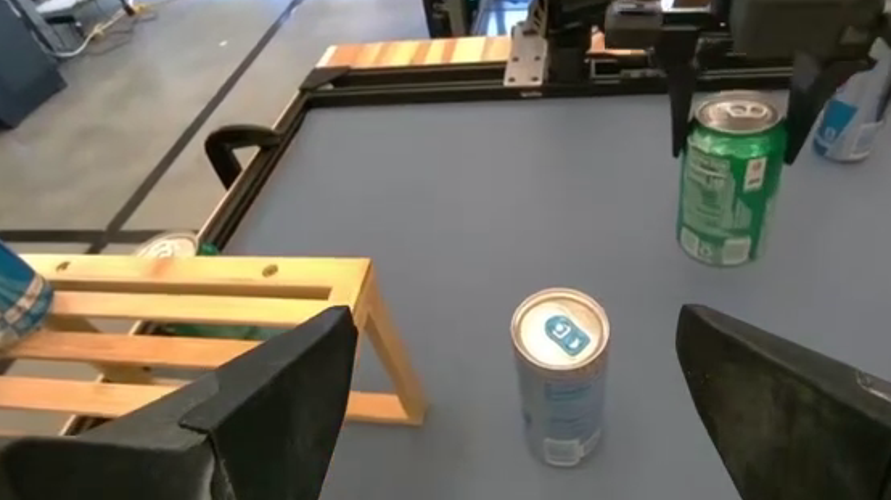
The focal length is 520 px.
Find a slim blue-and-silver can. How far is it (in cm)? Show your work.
Location: (562, 323)
Edges: (520, 377), (605, 377)
Size in pixels = 605 - 520 = 85 px
Real size ≈ 4.8 cm
Depth = focal length × real size / size in pixels = 520 × 4.8 / 85 = 29.4 cm
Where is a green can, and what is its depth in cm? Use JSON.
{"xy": [732, 156], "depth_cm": 34.3}
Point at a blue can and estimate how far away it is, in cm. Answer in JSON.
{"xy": [0, 293], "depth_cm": 26.4}
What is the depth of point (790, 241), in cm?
47.5
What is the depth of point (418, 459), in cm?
38.5
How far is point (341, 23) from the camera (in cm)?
321.2
